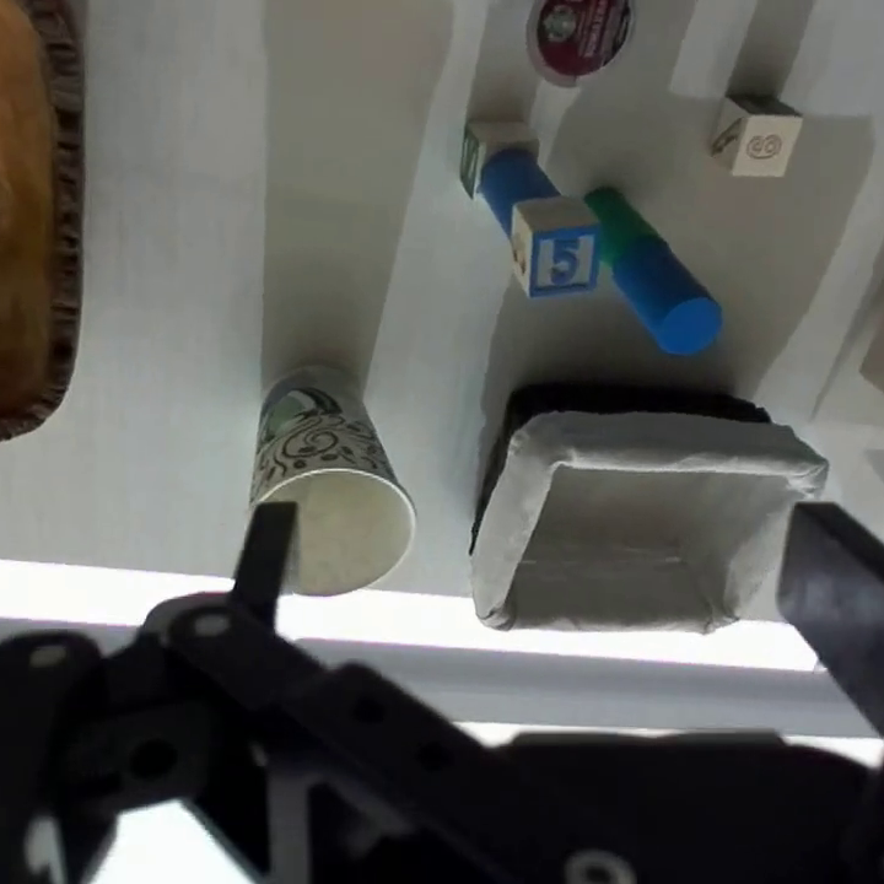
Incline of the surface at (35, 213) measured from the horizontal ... 55 degrees
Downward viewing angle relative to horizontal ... 51 degrees
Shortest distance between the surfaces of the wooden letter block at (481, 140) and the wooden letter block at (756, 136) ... 10.1 cm
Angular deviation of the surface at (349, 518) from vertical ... 70 degrees
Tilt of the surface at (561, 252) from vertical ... 86 degrees
